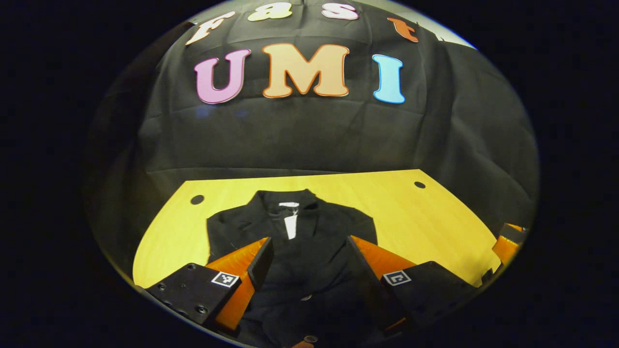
What is the direct line distance between the yellow worktop at (425, 217) and the surface at (221, 272)? I need it in cm.

48.5

Are the camera and the yellow worktop at (425, 217) separated by more than 20 centimeters?

yes

Which of the surface at (372, 187) or the surface at (207, 253) is the shorter distance from the camera?

surface at (207, 253)

Determine whether the surface at (242, 108) is positioned at a distance of less than 30 centimeters from the camera.

no

Seen from the camera, which is farther off, the surface at (285, 88) or the surface at (417, 209)?

surface at (285, 88)

